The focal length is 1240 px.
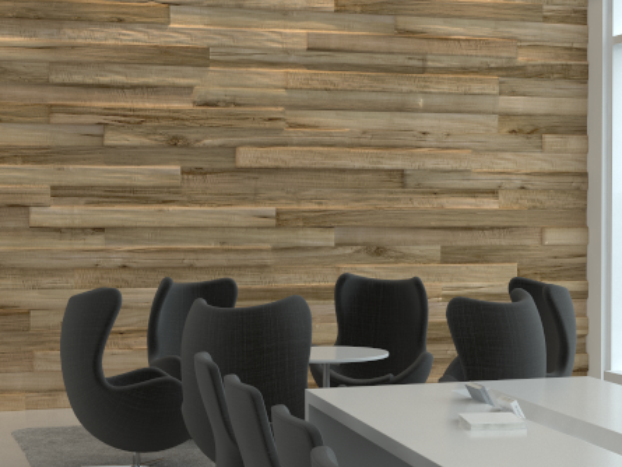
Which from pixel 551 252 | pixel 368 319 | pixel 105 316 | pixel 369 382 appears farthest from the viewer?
pixel 551 252

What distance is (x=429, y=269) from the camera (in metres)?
11.0

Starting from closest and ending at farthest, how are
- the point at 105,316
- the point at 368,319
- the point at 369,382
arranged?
the point at 105,316
the point at 369,382
the point at 368,319

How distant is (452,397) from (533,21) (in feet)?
20.7

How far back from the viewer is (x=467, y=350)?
6.62 metres

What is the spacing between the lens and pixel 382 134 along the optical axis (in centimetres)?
1093

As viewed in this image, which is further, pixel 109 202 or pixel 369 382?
pixel 109 202

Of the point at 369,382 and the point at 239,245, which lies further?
the point at 239,245

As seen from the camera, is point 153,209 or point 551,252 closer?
point 153,209

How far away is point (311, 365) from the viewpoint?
887 centimetres

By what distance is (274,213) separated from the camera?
35.2 feet

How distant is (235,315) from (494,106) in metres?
5.36

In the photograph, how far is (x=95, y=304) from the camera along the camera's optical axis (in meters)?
7.34

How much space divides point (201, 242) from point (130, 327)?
0.93 meters

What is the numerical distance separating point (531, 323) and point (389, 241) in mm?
4249

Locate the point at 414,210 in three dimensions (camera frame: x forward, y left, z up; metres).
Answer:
(10.95, -0.92, 0.20)

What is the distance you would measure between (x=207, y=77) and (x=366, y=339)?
277 cm

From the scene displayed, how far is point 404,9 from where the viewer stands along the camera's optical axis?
35.8 feet

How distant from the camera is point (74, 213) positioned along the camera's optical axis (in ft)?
34.1

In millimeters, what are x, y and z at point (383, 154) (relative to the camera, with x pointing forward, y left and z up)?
(10889, -643, 692)

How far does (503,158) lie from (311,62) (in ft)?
6.39

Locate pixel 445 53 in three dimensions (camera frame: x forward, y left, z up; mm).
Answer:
(10985, -1195, 1594)

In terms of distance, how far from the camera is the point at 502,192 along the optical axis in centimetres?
1115
